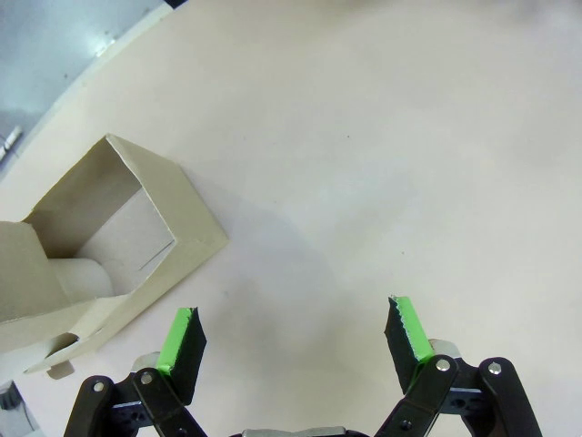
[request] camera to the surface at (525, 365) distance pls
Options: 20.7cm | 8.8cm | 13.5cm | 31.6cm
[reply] 20.7cm
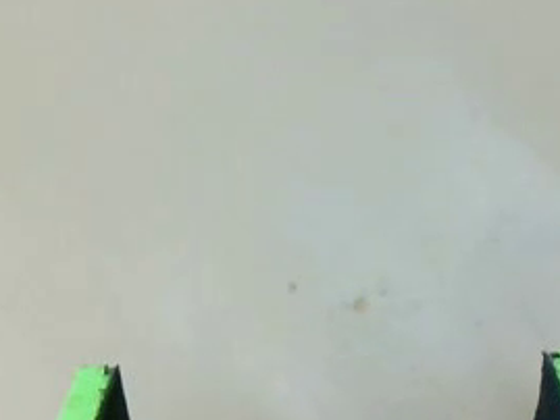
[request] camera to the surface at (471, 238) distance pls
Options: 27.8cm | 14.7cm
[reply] 27.8cm
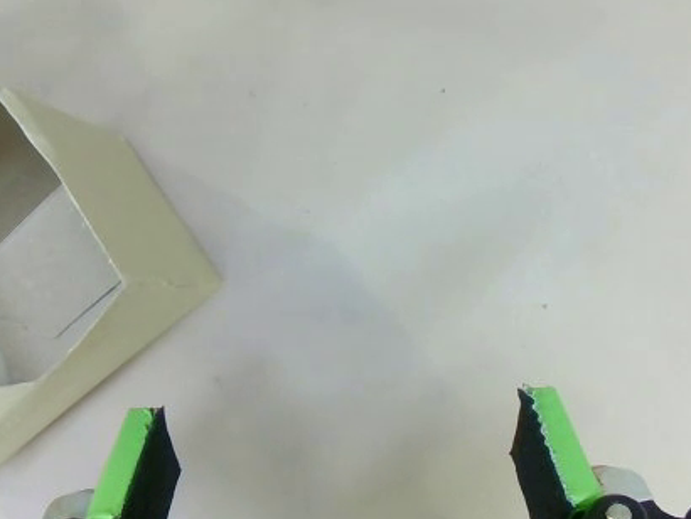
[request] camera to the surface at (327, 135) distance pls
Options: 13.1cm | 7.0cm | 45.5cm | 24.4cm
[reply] 24.4cm
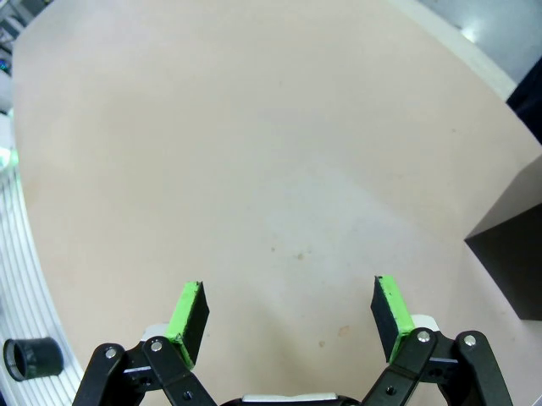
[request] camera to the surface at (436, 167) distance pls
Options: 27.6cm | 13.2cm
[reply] 27.6cm
